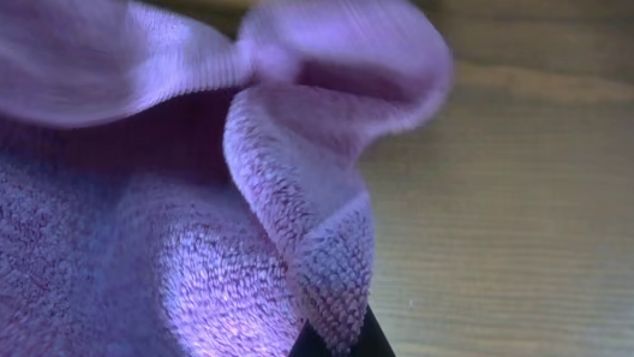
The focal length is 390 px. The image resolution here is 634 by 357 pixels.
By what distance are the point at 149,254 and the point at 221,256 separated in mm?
38

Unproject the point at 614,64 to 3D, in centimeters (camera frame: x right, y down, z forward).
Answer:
(17.2, -6.6, 21.7)

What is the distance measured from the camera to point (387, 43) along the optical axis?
209mm

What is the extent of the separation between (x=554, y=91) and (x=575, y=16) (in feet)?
0.144

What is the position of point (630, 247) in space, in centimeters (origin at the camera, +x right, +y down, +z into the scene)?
(19.0, 4.1, 22.4)

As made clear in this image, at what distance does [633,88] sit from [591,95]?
0.024 metres

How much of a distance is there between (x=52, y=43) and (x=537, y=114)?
0.899 ft

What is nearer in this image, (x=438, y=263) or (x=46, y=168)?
(x=46, y=168)

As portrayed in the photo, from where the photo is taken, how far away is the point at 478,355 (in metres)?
0.235

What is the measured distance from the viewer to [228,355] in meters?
0.179

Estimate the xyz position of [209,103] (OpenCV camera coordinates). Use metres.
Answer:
(-0.058, -0.041, 0.216)

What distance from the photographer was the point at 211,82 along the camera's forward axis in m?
0.207

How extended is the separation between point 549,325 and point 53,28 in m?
0.335

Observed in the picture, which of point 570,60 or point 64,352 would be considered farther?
point 570,60

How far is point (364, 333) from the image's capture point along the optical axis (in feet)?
0.246

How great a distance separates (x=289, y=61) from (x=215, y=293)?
0.123m

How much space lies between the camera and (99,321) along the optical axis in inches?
7.57

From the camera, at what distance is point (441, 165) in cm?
22.8

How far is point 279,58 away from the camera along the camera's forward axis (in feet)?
0.687

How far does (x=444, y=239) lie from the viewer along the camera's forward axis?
0.758 ft
